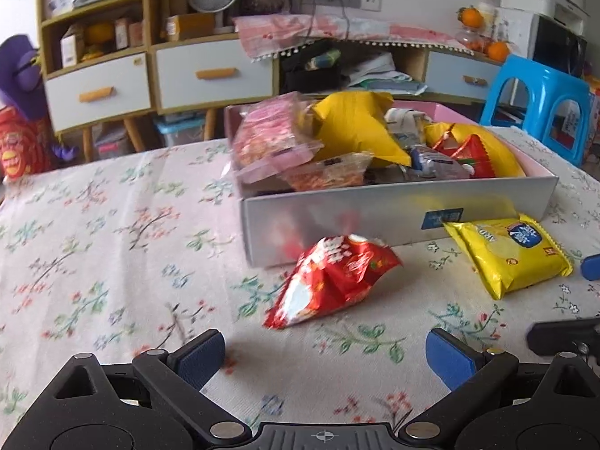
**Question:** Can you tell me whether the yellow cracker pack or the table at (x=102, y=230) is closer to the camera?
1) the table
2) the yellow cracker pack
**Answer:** 2) the yellow cracker pack

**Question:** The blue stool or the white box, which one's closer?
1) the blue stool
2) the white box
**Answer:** 2) the white box

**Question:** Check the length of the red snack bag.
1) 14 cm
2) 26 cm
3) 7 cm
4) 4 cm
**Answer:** 3) 7 cm

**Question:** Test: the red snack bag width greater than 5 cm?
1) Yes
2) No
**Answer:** 2) No

